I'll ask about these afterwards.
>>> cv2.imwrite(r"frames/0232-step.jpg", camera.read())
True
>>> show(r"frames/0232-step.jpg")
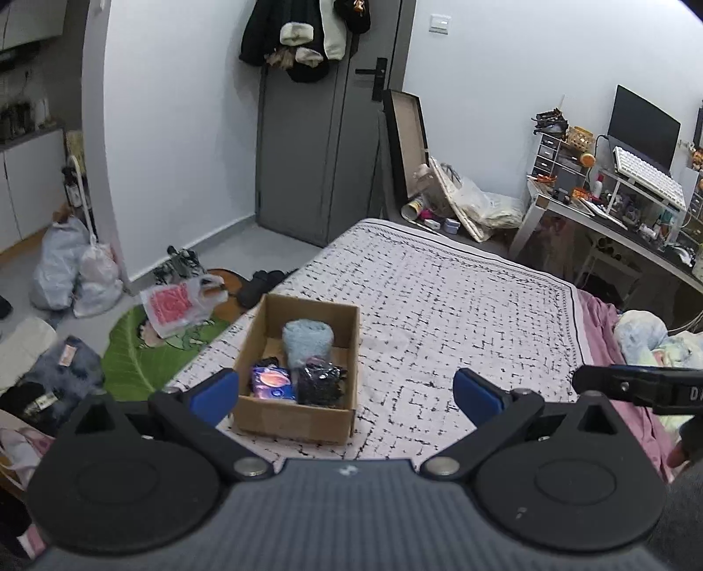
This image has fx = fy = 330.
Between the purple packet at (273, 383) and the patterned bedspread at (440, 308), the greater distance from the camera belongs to the patterned bedspread.
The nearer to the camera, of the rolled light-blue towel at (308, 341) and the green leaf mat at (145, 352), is the rolled light-blue towel.
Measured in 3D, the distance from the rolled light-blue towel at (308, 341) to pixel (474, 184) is 1.029 m.
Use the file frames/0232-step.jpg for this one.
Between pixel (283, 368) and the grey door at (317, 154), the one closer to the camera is pixel (283, 368).
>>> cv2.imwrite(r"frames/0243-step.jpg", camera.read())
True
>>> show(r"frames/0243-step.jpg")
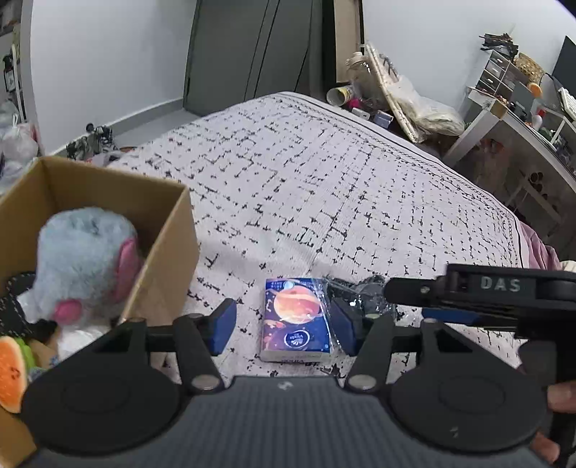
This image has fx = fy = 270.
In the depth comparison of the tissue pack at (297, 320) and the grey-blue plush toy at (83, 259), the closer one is the grey-blue plush toy.
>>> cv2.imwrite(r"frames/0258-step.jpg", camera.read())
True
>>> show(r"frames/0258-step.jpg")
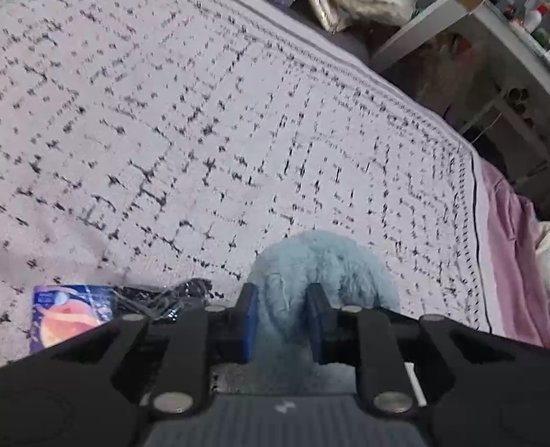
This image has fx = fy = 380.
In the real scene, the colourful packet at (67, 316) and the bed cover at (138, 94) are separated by 0.211 m, point to point.
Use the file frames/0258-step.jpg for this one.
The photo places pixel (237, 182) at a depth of 0.315 m.
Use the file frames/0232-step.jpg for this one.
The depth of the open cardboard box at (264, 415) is 0.369 m.
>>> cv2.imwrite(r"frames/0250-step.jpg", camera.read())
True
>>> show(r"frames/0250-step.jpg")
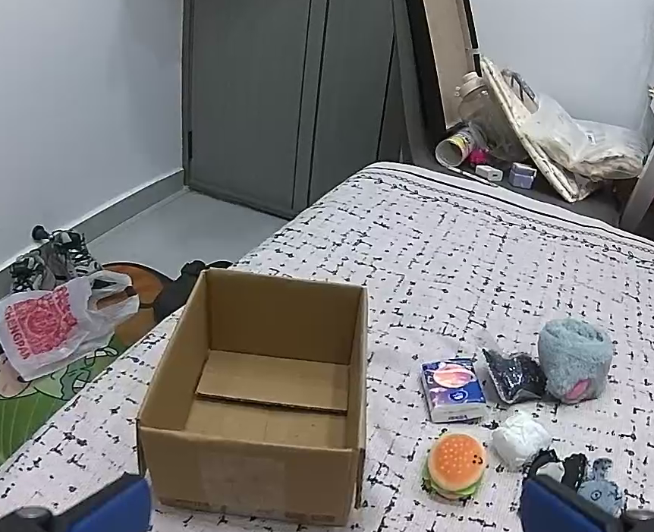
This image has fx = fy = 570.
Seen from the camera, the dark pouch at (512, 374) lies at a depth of 0.523 m.
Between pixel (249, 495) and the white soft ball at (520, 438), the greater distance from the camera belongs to the white soft ball at (520, 438).
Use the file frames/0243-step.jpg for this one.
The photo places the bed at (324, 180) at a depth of 0.369 m.
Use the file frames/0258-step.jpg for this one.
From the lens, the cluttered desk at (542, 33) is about 0.685 m away.
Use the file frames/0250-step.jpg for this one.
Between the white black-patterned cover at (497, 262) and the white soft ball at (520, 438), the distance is 0.359 m.
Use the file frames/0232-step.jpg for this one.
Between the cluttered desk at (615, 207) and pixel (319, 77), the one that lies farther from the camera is pixel (319, 77).
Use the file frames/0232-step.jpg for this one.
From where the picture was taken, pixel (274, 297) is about 0.514 m away.
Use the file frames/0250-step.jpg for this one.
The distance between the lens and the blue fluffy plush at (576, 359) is 0.495 m.
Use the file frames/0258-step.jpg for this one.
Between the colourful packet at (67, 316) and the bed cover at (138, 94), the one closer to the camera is the colourful packet.
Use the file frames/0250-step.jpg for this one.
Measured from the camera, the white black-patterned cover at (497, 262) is 0.771 m away.
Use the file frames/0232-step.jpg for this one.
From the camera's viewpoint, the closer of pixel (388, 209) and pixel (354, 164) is pixel (388, 209).
